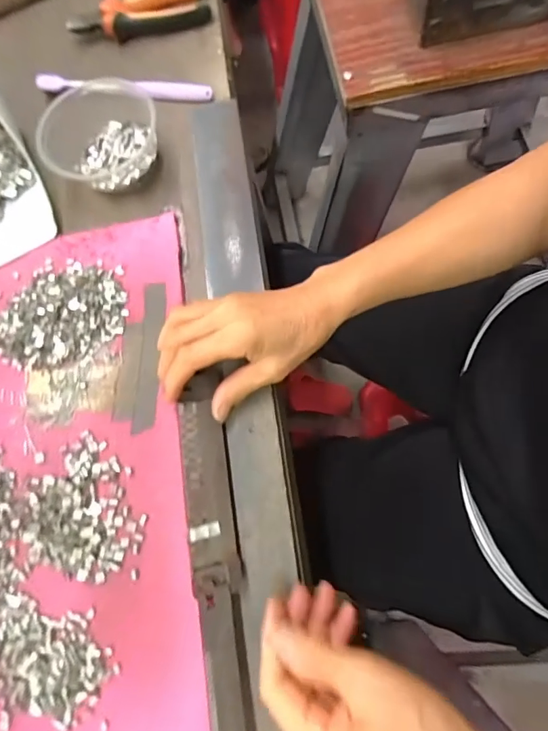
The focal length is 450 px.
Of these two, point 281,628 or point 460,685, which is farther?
point 460,685

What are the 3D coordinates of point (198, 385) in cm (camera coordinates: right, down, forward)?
(-5.7, 1.2, 35.6)

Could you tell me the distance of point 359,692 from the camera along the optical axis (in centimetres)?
26.5

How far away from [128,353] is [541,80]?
528 mm

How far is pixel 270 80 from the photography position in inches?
50.50

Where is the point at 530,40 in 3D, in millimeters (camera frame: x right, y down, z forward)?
(276, -350, 438)

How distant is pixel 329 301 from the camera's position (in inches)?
13.14

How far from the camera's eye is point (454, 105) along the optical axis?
48.6 cm

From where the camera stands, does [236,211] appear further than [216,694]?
Yes

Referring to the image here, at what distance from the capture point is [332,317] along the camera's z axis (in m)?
0.337

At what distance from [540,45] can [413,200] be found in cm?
77.2

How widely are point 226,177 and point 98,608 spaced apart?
0.355 m

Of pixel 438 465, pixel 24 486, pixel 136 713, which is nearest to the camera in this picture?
pixel 136 713

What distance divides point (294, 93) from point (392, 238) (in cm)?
64.3

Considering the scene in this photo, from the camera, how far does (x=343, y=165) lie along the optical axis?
22.09 inches

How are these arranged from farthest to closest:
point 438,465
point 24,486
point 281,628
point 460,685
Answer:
1. point 460,685
2. point 438,465
3. point 24,486
4. point 281,628

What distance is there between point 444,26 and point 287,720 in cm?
60.0

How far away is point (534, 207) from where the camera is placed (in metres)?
0.313

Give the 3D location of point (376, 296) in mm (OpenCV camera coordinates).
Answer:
(81, -57, 351)

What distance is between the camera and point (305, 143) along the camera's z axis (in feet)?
3.169

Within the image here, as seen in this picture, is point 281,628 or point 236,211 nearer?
point 281,628

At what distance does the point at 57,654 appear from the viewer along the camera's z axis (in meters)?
0.334

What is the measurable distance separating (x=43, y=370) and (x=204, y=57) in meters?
0.361
